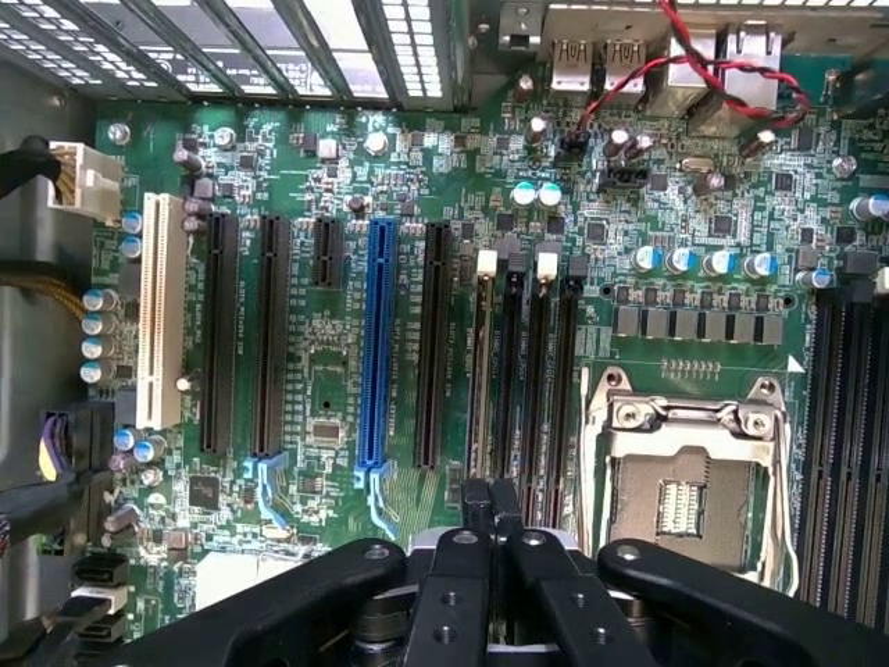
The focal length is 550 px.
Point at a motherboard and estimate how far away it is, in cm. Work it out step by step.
Position in the image: (363, 311)
Opposite edges: (83, 371), (815, 322)
Size in pixels = √((815 - 83)² + (371 - 322)²) = 734 px
Physical size ≈ 27.3 cm
Distance from the camera = focal length · physical size / size in pixels = 550 · 27.3 / 734 = 20.5 cm
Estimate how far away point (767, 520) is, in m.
0.198
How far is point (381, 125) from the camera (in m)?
0.204
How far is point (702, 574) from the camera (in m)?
0.097
